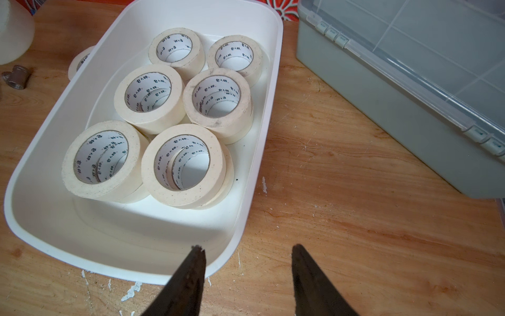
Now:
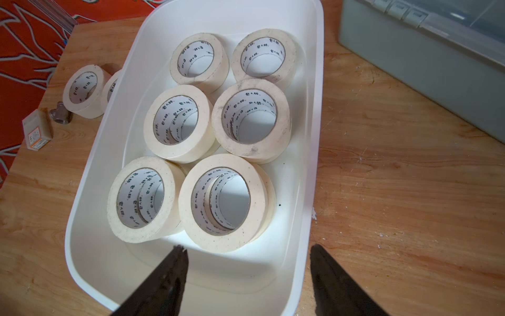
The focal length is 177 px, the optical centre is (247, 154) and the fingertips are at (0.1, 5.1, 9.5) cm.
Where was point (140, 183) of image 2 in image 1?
[103, 149]
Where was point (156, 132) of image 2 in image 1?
[127, 101]
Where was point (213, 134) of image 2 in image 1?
[183, 108]
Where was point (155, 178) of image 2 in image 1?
[118, 147]
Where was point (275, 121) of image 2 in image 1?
[238, 102]
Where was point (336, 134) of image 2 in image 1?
[289, 126]
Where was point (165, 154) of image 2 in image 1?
[134, 119]
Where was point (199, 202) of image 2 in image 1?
[162, 166]
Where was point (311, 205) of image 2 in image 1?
[259, 171]
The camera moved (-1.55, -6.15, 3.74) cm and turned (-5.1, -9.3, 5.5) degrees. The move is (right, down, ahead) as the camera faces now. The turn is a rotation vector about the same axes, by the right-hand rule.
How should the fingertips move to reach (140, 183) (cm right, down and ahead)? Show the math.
Same point in image 1: (103, 149)
Lens distortion: small
Without the rotation = (103, 149) rotated by (5.1, 9.3, -5.5) degrees = (145, 146)
Shift in y = 146 - 183 = -37 px
Pixels from centre = 146 - 154 = -8 px
Depth = (focal length × move down - pixels from centre × move ahead) / shift = (177 × (-6.15) - (-8) × 3.74) / (-37) = (-1088.55 - (-29.92)) / (-37) = -1058.63 / (-37) = 28.6 cm
Right of the camera ≈ -17.2 cm
Down from the camera ≈ 4.5 cm
From the fingertips = (right, down, depth) - fingertips = (-17.2, 4.5, 28.6) - (0.1, 5.1, 9.5) = (-17.3, -0.6, 19.1) cm
Between the fingers? no
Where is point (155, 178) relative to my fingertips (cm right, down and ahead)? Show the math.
Same point in image 1: (118, 147)
Lens distortion: small
Without the rotation = (118, 147) rotated by (5.1, 9.3, -5.5) degrees = (156, 143)
Shift in y = 143 - 178 = -35 px
Pixels from centre = 143 - 154 = -11 px
Depth = (focal length × move down - pixels from centre × move ahead) / shift = (177 × (-6.15) - (-11) × 3.74) / (-35) = (-1088.55 - (-41.14)) / (-35) = -1047.41 / (-35) = 29.9 cm
Right of the camera ≈ -15.5 cm
Down from the camera ≈ 3.9 cm
From the fingertips = (right, down, depth) - fingertips = (-15.5, 3.9, 29.9) - (0.1, 5.1, 9.5) = (-15.6, -1.2, 20.4) cm
Between the fingers? no
